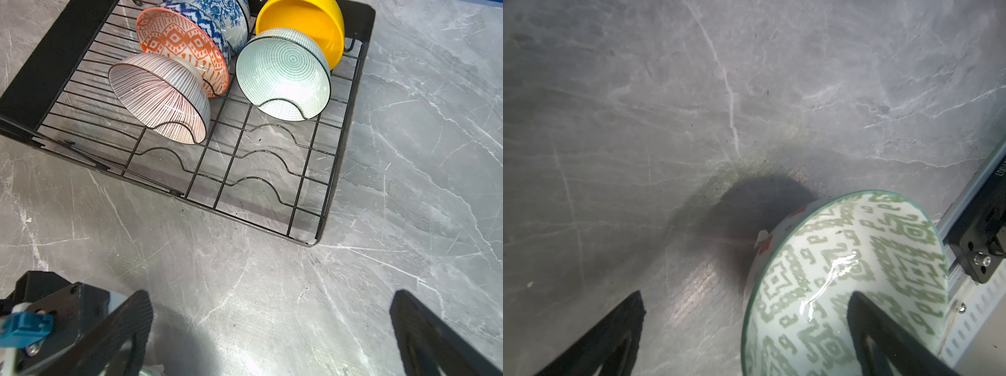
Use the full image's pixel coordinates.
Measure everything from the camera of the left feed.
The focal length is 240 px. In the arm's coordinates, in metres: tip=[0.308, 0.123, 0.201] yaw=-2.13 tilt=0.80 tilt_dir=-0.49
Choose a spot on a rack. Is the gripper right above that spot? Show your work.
Rack: pixel (55, 55)
Going straight down, the gripper lands at: (284, 271)
Gap right in the picture ≈ -0.314 m
Gap up in the picture ≈ 0.266 m
Picture right, in the arm's axes = (cos(yaw), sin(yaw)) = (cos(-2.13), sin(-2.13)) = (-0.531, -0.848)
Picture up, in the arm's axes = (-sin(yaw), cos(yaw)) = (0.848, -0.531)
Move = gap right × picture right + gap up × picture up = -0.314 × (-0.531, -0.848) + 0.266 × (0.848, -0.531) = (0.392, 0.125) m
Target = tip + move = (0.308, 0.123) + (0.392, 0.125) = (0.700, 0.248) m
Length of the move = √(0.392² + 0.125²) = 0.411 m
Lined up (within 0.02 m)? 0.411 ≥ 0.02, so no
